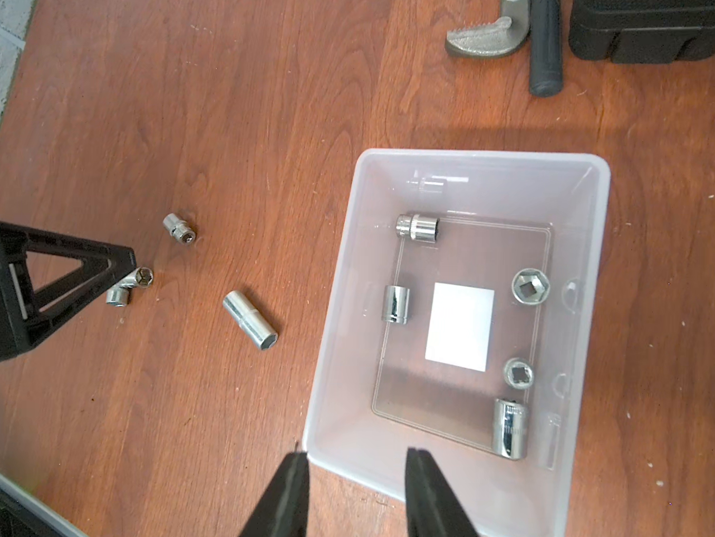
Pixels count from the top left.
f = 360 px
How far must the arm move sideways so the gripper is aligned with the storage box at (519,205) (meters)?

0.085 meters to the right

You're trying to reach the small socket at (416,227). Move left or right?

Right

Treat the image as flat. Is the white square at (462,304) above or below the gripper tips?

Above

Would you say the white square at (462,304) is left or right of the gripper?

Right

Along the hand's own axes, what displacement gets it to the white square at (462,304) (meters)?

0.061 meters to the right / 0.026 meters down / 0.125 meters forward

